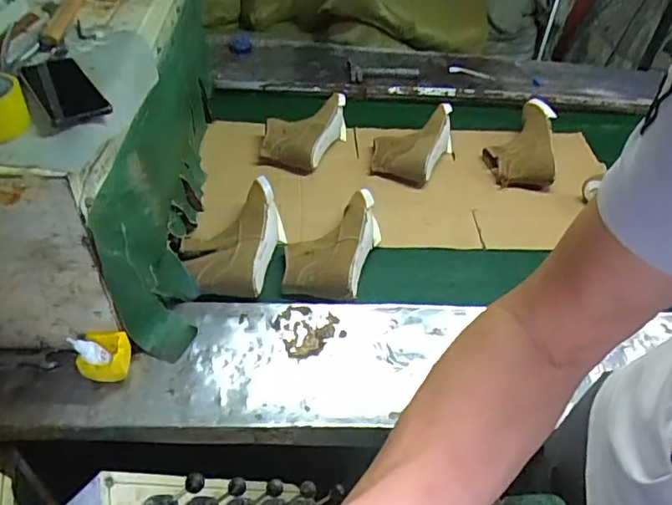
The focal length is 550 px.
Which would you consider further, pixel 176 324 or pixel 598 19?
pixel 598 19

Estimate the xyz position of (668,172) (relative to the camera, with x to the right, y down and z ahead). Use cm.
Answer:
(17.4, -4.2, 28.8)

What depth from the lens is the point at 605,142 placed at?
4.659 ft

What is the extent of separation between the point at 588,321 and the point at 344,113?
1.079 meters

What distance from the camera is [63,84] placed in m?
0.895

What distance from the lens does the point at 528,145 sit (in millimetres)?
1293

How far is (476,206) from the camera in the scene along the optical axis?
1.237 metres

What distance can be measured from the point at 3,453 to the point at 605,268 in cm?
84.2

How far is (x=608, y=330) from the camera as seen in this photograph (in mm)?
362

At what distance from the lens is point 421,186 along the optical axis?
128.2 cm

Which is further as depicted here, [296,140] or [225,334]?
[296,140]

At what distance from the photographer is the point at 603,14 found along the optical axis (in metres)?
2.392

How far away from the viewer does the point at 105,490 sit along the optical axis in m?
0.610

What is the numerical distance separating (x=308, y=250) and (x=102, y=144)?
45.1cm

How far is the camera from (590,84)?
61.83 inches

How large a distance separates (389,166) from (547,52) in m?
1.448

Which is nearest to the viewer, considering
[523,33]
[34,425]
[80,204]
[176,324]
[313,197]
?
[80,204]

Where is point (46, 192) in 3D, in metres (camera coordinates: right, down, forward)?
(-0.336, -0.069, 0.636)

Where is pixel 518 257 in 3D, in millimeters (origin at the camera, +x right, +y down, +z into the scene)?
(381, 10, 1145)

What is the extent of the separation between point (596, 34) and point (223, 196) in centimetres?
189.6

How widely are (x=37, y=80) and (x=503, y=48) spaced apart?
1.856 meters

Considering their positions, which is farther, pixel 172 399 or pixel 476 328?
pixel 172 399

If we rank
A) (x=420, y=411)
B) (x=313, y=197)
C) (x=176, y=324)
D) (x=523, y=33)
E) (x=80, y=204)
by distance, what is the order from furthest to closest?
(x=523, y=33) > (x=313, y=197) > (x=176, y=324) > (x=80, y=204) > (x=420, y=411)
